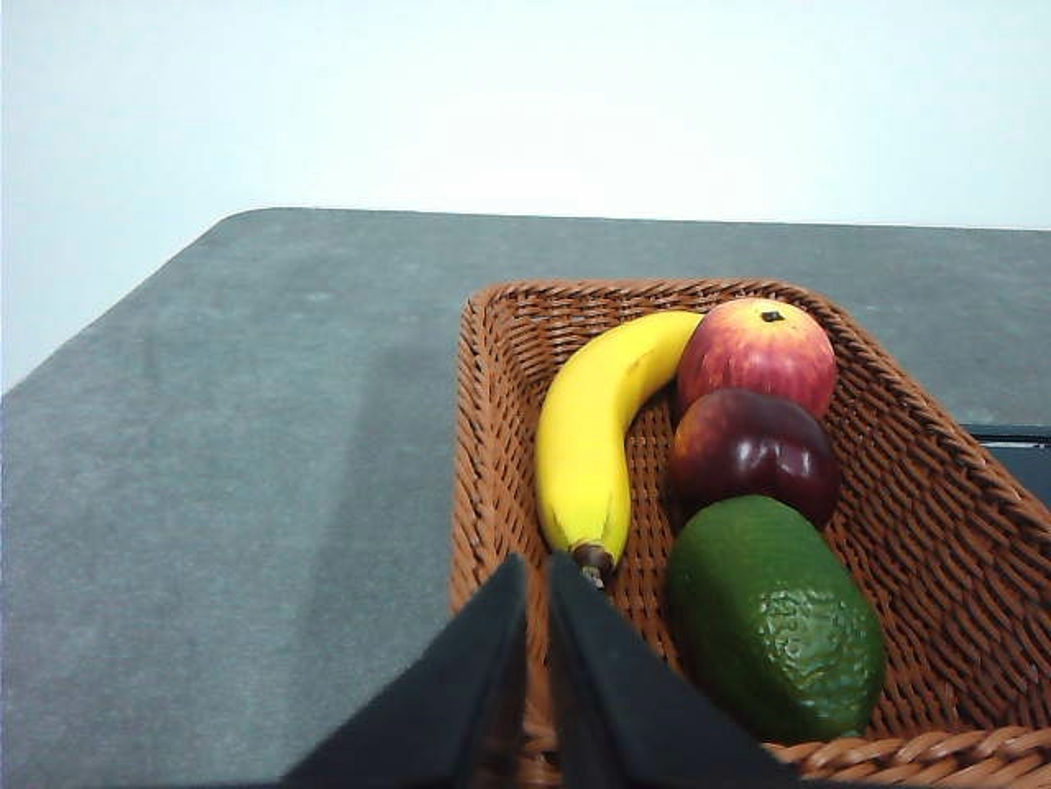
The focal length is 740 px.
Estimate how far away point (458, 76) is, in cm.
66.3
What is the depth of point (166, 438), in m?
0.381
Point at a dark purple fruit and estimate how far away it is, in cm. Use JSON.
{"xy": [757, 451], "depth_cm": 27.9}
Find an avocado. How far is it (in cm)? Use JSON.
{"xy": [771, 617], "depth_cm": 21.4}
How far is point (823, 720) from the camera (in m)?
0.199
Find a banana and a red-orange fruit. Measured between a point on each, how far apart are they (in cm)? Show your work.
Banana: pixel (595, 438), depth: about 29.8 cm
Red-orange fruit: pixel (761, 354), depth: about 32.4 cm
Offset in the image plane: about 8.2 cm
Depth offset = 32.4 - 29.8 = 2.6 cm
Total distance = sqrt(offset in the image plane^2 + depth offset^2) = sqrt(8.2^2 + 2.6^2) = 8.6 cm
